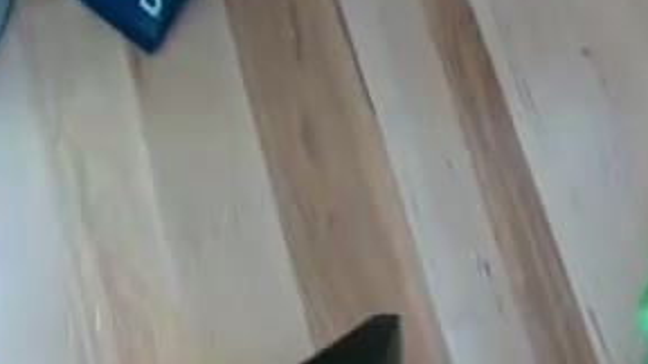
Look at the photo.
camera-to-spot at <534, 311> distance (cm): 22
the spot at <82, 183> distance to camera (cm): 30
measured depth of the spot at <282, 338> (cm): 25
measured depth of the spot at <25, 156> (cm): 32
the spot at <127, 165>/the spot at <642, 187> farther from lens: spot at <127, 165>
spatial distance the spot at <25, 156> to the spot at <534, 311> (cm): 21
